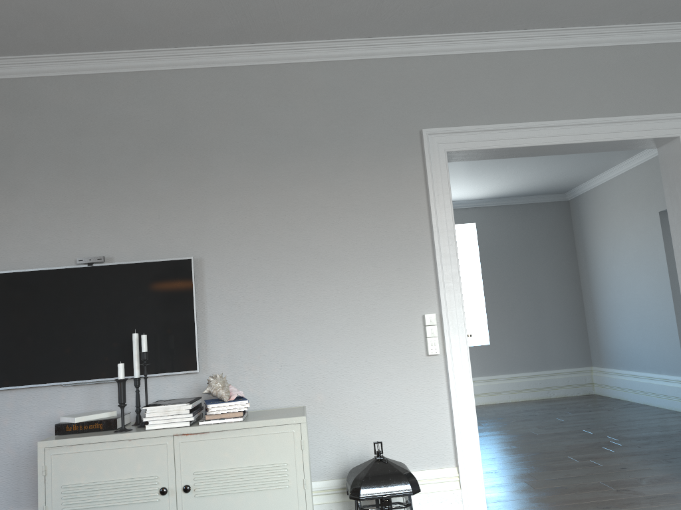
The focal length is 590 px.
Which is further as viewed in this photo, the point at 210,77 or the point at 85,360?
the point at 210,77

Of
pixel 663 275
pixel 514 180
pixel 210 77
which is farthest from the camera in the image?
pixel 514 180

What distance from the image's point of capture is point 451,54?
11.3 feet

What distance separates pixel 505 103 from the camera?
134 inches

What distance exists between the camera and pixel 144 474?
8.28 feet

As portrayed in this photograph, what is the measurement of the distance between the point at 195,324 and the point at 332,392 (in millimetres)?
809

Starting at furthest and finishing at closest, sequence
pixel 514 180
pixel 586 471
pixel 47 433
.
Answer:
pixel 514 180, pixel 586 471, pixel 47 433

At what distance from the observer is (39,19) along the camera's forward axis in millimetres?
2872

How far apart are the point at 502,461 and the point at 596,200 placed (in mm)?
4199

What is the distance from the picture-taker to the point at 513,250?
8098 millimetres

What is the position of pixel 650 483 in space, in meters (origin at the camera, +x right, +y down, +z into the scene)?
(1.95, 1.47, 3.72)

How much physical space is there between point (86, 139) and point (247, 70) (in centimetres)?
97

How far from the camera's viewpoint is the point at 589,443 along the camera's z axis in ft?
16.3

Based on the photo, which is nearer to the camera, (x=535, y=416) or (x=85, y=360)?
(x=85, y=360)

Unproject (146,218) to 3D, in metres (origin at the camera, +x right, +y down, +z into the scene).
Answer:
(-1.05, -0.18, 3.20)

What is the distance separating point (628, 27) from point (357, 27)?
1611 millimetres

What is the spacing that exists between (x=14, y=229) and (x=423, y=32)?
97.5 inches

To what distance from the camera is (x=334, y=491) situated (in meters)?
3.03

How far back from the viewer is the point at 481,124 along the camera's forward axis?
133 inches

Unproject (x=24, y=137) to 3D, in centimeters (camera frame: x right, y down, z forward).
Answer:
(-173, -62, 322)

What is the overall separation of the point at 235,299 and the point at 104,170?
101cm

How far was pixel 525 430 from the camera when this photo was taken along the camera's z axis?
5.76 metres

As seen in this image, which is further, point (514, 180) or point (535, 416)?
point (514, 180)
